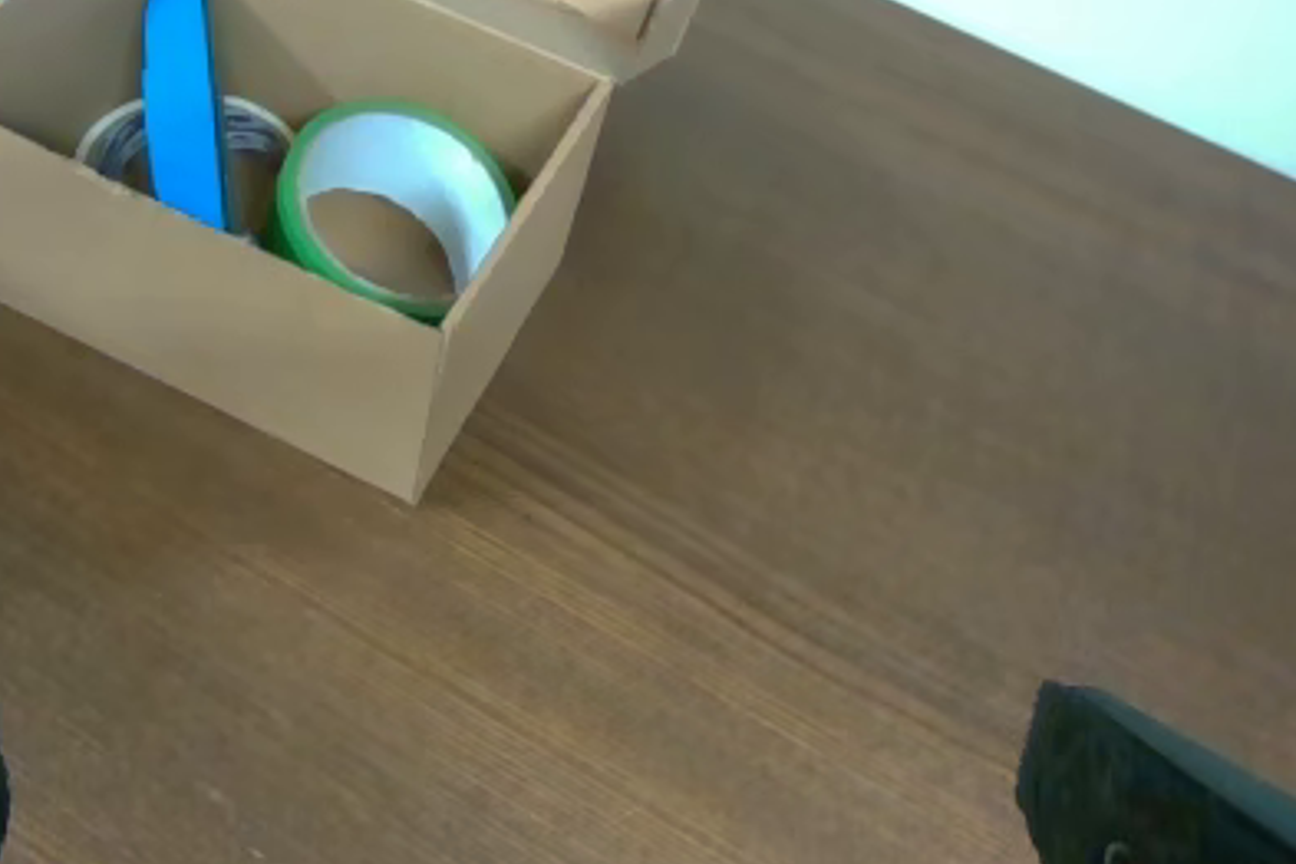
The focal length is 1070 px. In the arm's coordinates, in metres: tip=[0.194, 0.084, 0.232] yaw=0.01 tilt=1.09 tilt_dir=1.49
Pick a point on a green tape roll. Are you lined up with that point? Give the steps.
Green tape roll: at (380, 150)
Where the gripper would land if it went straight down: below the image
Gap right in the image ≈ -0.024 m
Gap up in the image ≈ 0.279 m
Image right, in the arm's axes = (cos(yaw), sin(yaw)) = (cos(0.01), sin(0.01)) = (1.000, 0.010)
Image up, in the arm's axes = (-sin(yaw), cos(yaw)) = (-0.010, 1.000)
Move = gap right · image right + gap up · image up = -0.024 · (1.000, 0.010) + 0.279 · (-0.010, 1.000) = (-0.027, 0.279) m
New position = tip + move = (0.194, 0.084) + (-0.027, 0.279) = (0.167, 0.363) m
Length of the move = √((-0.027)² + 0.279²) = 0.280 m
Lined up (within 0.02 m)? 0.280 ≥ 0.02, so no
